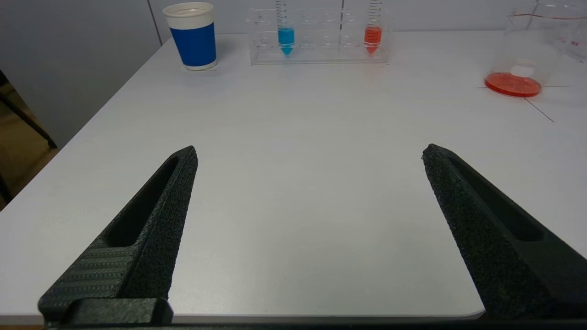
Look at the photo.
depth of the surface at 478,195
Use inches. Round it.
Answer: 4
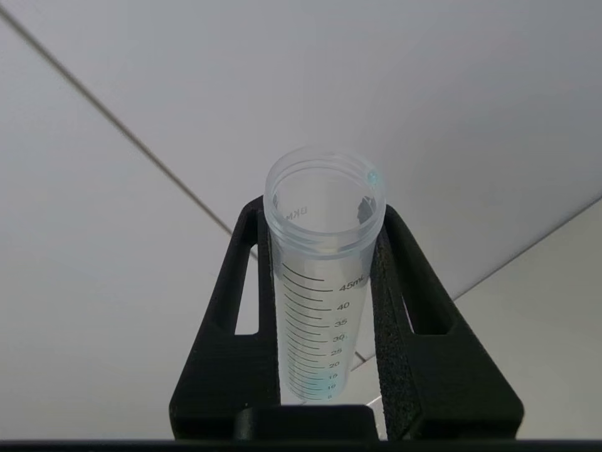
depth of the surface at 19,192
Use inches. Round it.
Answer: 12
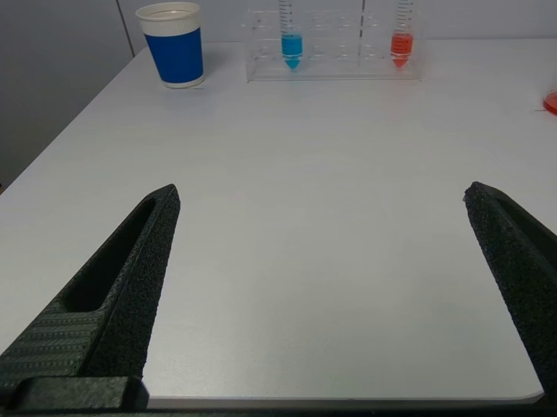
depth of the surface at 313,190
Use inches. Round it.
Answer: 13
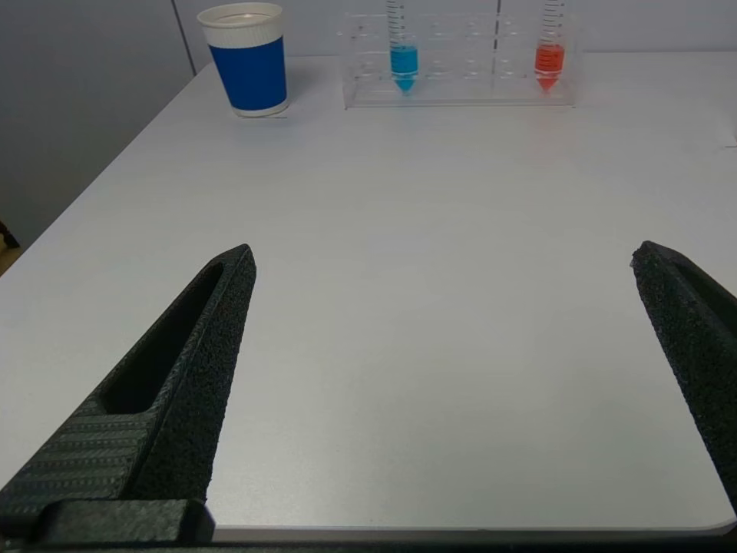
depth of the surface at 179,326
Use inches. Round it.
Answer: 4
